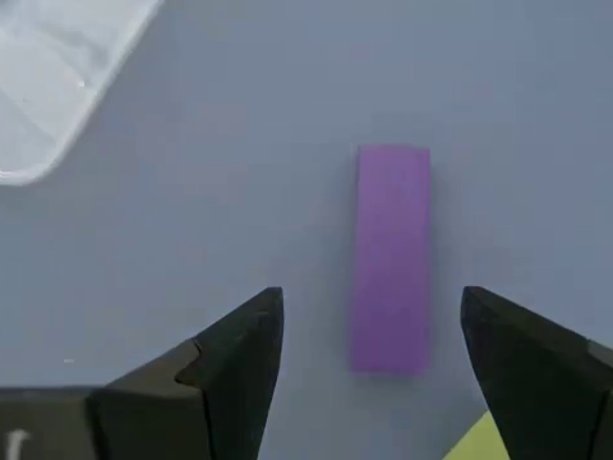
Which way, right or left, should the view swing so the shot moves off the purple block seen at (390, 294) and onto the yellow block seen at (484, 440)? right
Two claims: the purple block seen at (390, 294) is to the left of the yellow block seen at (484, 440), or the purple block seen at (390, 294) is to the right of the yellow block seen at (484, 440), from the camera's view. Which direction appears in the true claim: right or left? left
